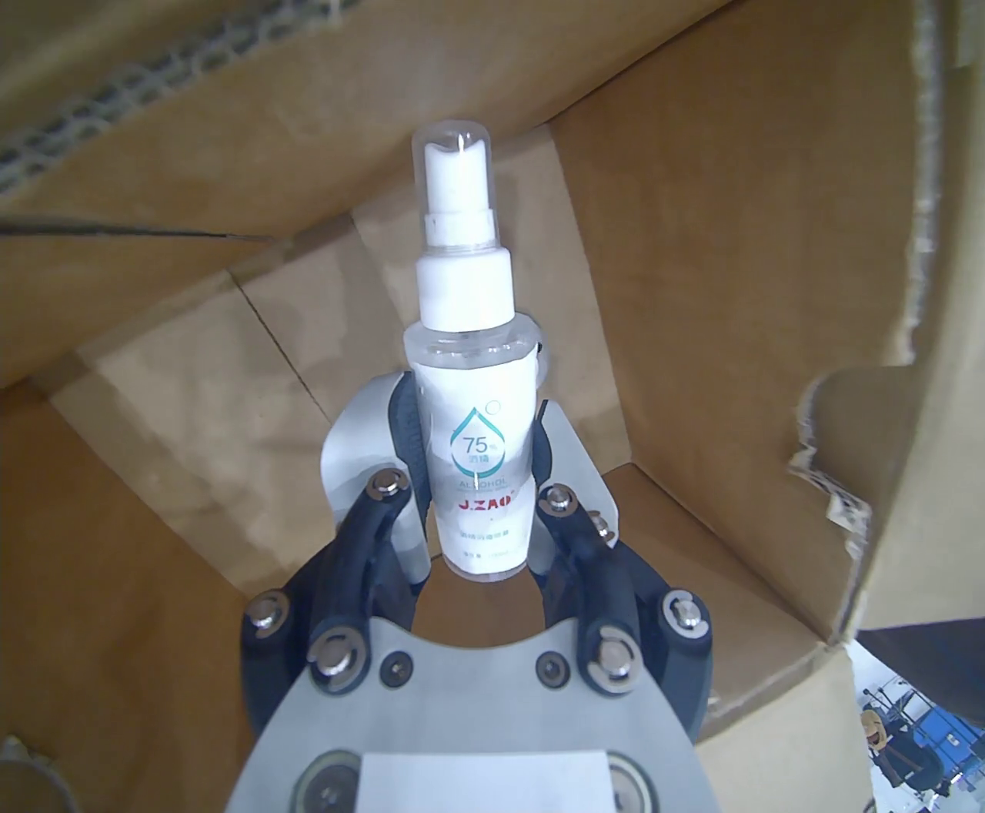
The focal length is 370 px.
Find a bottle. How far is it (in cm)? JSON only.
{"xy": [470, 348], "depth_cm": 10.3}
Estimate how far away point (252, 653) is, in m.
0.066
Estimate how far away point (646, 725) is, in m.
0.051
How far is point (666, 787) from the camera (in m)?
0.045
